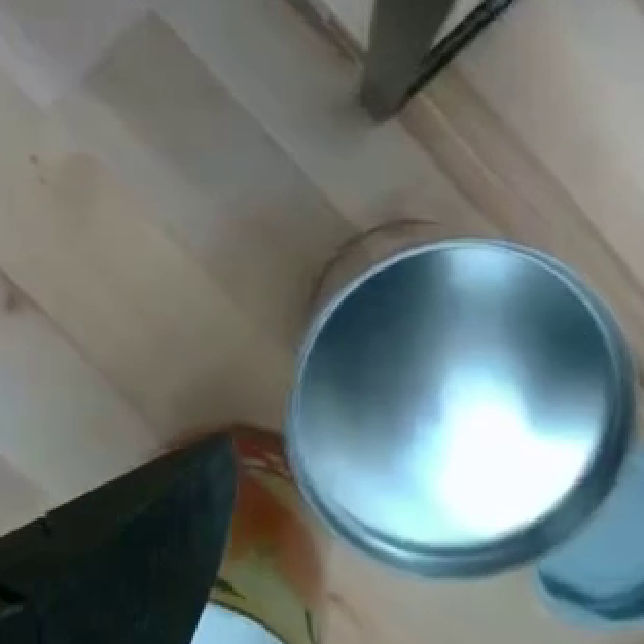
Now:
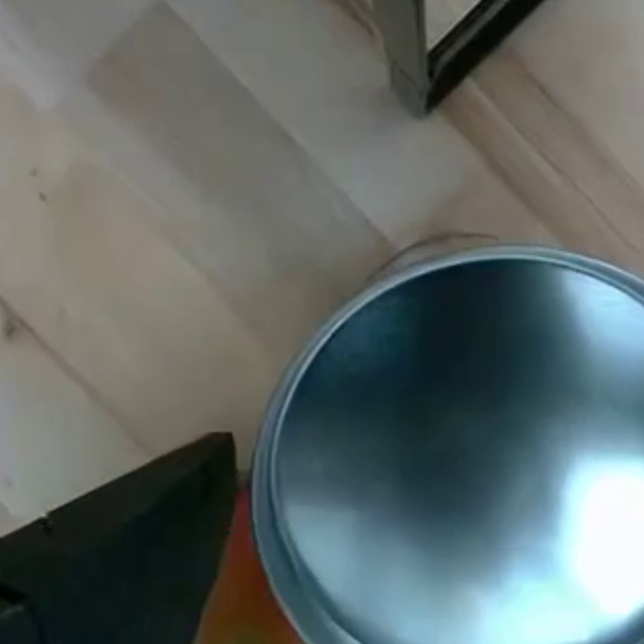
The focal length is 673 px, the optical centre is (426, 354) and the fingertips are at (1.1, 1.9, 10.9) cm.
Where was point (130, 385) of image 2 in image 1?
[122, 351]
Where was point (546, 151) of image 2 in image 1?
[480, 151]
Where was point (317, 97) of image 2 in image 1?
[292, 102]
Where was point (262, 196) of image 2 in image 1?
[242, 185]
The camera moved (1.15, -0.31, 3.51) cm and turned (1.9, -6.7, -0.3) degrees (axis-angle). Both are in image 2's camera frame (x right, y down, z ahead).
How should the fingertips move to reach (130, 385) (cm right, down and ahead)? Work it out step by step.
In image 1: (122, 351)
Lens distortion: small
Corrected for the turn = (122, 351) rotated by (-1.9, 6.7, 0.3) degrees = (212, 372)
Disparity in x = 212 - 130 = 82 px
Pixels from centre = 212 - 426 = -214 px
Depth = (focal length · move right - pixels from centre · move ahead) / disparity = (673 · 1.15 - (-214) · 3.51) / 82 = (773.95 - (-751.14)) / 82 = 1525.09 / 82 = 18.6 cm
Right of the camera = (x - centre x) · depth / focal length = (130 - 426) · 18.6 / 673 = -8.2 cm
Down from the camera = (y - centre y) · depth / focal length = (385 - 354) · 18.6 / 673 = 0.9 cm
From the fingertips = (right, down, depth) - fingertips = (-8.2, 0.9, 18.6) - (1.1, 1.9, 10.9) = (-9.3, -1.0, 7.7) cm
Between the fingers? no
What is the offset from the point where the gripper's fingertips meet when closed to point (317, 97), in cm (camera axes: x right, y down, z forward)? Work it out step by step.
In image 1: (292, 102)
Lens distortion: small
Corrected for the turn = (292, 102) rotated by (-1.9, 6.7, 0.3) degrees = (375, 130)
Disparity in x = 375 - 317 = 58 px
Pixels from centre = 375 - 426 = -51 px
Depth = (focal length · move right - pixels from centre · move ahead) / disparity = (673 · 1.15 - (-51) · 3.51) / 58 = (773.95 - (-179.01)) / 58 = 952.96 / 58 = 16.4 cm
Right of the camera = (x - centre x) · depth / focal length = (317 - 426) · 16.4 / 673 = -2.7 cm
Down from the camera = (y - centre y) · depth / focal length = (97 - 354) · 16.4 / 673 = -6.3 cm
From the fingertips = (right, down, depth) - fingertips = (-2.7, -6.3, 16.4) - (1.1, 1.9, 10.9) = (-3.8, -8.2, 5.5) cm
Between the fingers? no
